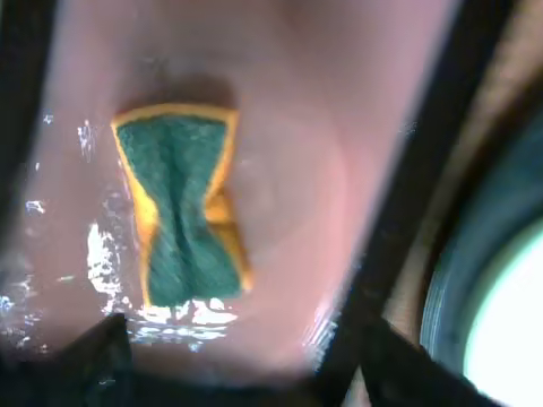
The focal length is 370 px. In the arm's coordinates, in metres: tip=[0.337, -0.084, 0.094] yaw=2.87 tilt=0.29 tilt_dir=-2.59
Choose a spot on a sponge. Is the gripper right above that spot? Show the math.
Sponge: pixel (181, 204)
Where the gripper would land: (211, 240)
Error right in the picture ≈ -0.013 m
Error up in the picture ≈ 0.017 m
Picture right, in the arm's axes = (cos(yaw), sin(yaw)) = (cos(2.87), sin(2.87)) = (-0.963, 0.268)
Picture up, in the arm's axes = (-sin(yaw), cos(yaw)) = (-0.268, -0.963)
Move = error right × picture right + error up × picture up = -0.013 × (-0.963, 0.268) + 0.017 × (-0.268, -0.963) = (0.008, -0.020) m
Goal = tip + move = (0.337, -0.084) + (0.008, -0.020) = (0.345, -0.104) m
Distance to move = √(0.008² + (-0.020)²) = 0.022 m
Lined up (within 0.02 m)? 0.022 ≥ 0.02, so no
